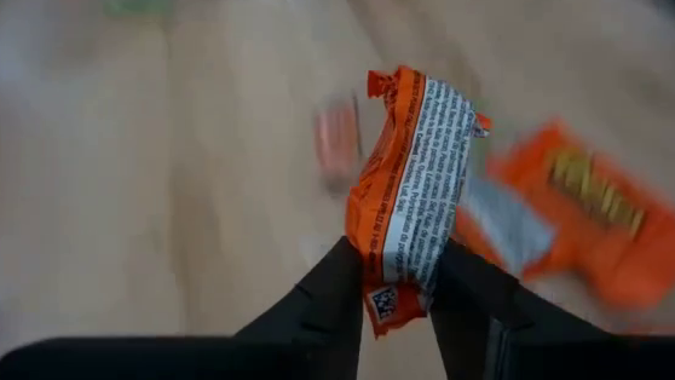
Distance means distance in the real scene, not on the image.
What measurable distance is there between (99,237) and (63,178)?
1.96 inches

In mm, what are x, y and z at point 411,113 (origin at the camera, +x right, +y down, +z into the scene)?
(20, -20, 103)

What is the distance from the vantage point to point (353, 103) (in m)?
0.23

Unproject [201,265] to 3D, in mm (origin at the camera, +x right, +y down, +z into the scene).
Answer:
(-62, 35, 182)

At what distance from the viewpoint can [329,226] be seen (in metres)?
0.19

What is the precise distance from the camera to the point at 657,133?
20.2cm

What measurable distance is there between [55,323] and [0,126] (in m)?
0.15

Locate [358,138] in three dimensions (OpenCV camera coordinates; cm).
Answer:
(1.2, -2.8, 21.3)

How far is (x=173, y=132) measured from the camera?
23.0 cm

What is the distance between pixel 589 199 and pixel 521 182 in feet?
0.09

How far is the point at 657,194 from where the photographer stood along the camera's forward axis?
18.3cm

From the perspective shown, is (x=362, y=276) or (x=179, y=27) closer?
(x=362, y=276)

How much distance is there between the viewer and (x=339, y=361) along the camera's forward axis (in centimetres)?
6.2

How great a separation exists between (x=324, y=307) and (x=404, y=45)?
0.23m

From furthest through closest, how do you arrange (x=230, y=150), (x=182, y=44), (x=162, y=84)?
(x=182, y=44) → (x=162, y=84) → (x=230, y=150)

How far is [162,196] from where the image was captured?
0.672ft

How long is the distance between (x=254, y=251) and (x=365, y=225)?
104 mm

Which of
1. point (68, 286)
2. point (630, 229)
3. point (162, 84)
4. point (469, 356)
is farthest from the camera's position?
point (162, 84)

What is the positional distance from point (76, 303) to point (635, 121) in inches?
11.62

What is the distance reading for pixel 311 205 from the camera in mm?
195

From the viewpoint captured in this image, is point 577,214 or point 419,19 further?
point 419,19

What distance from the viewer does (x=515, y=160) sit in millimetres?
186

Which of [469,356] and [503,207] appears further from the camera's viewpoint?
[503,207]
